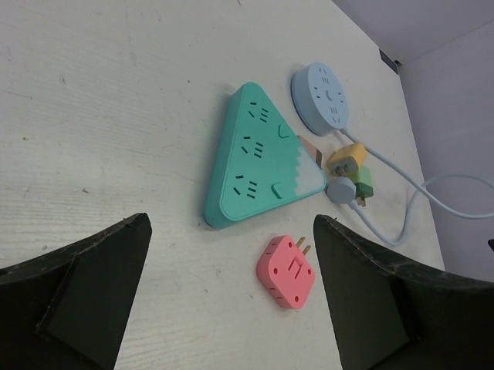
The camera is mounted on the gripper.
Which is closer to your fingertips, the yellow plug or the pink socket block?
pink socket block
How much does the wrist need to advance for the fingertips to be even with the teal power strip at (x=265, y=171) (cm)? Digits only.
10.7
How should I move, left or right, to get my gripper in line with the teal power strip at (x=265, y=171)?
right
How far is the round blue power strip at (x=318, y=95) displaced sideways from the gripper fingers (cm)?
10.6 to the right
From where this photo was taken, how far away is the round blue power strip at (x=318, y=95) (cm)? Digits only.
40.1
